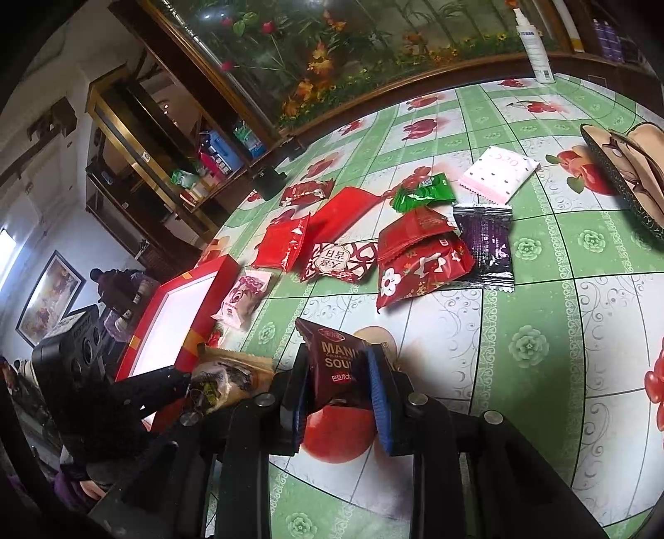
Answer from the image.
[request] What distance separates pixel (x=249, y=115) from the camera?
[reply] 122.2 centimeters
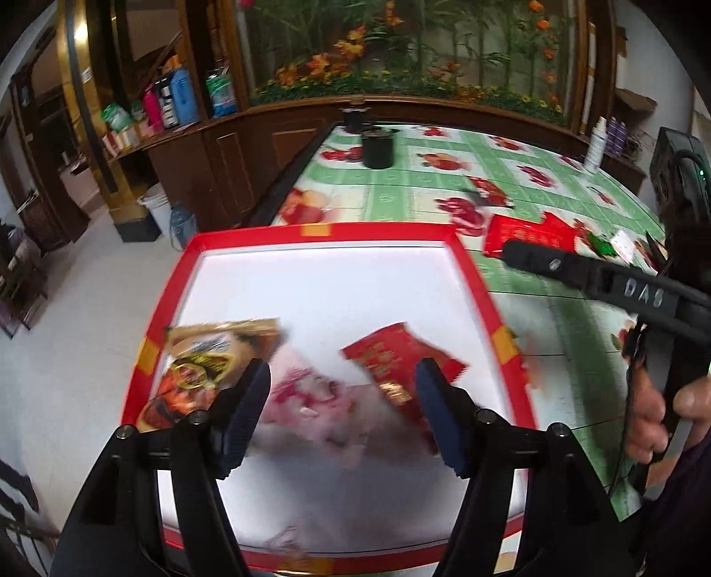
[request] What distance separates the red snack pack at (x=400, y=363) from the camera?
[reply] 16.5 centimeters
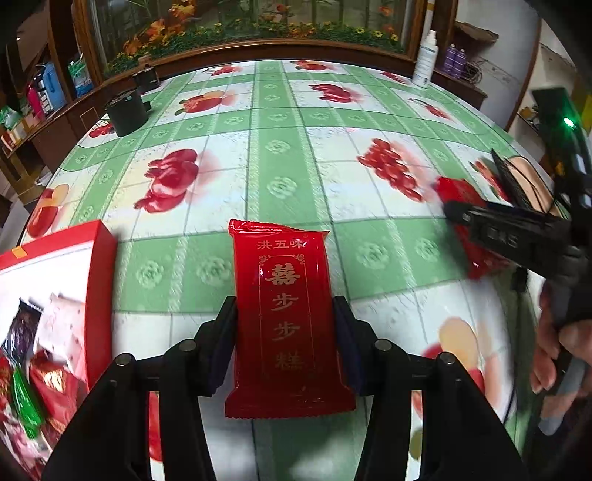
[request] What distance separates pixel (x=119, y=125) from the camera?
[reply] 23.3 centimeters
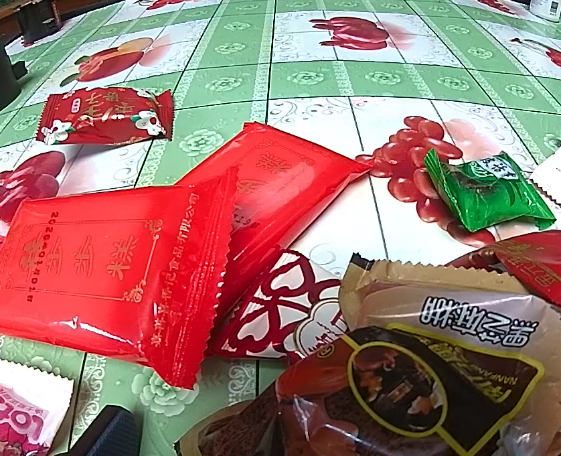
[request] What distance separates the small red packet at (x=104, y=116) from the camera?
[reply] 19.5 centimeters
